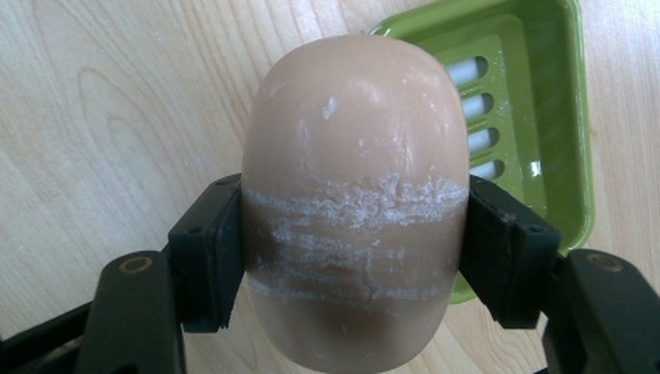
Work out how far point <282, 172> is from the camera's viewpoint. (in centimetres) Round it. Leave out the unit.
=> 7
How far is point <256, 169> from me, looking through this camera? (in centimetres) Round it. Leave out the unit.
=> 8
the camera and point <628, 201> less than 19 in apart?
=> yes
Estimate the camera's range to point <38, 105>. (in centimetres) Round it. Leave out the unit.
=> 14
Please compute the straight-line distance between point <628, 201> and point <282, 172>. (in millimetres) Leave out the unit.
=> 239
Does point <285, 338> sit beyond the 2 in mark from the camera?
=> yes
